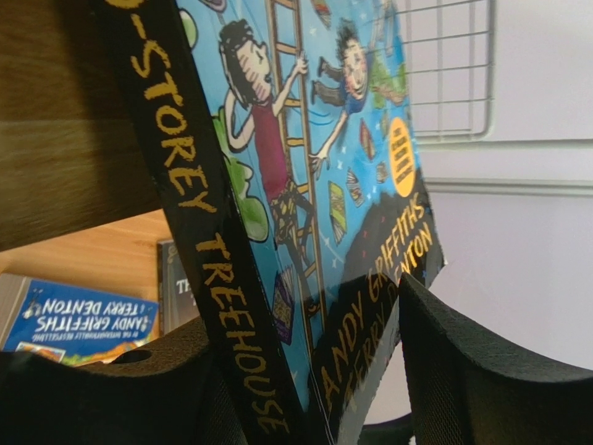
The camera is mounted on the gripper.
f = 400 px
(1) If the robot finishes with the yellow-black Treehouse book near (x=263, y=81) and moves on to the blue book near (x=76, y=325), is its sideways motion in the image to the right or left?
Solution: left
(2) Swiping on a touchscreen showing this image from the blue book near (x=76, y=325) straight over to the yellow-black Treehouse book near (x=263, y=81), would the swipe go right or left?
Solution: right
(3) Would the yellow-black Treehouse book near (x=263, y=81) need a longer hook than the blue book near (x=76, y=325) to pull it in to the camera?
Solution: no
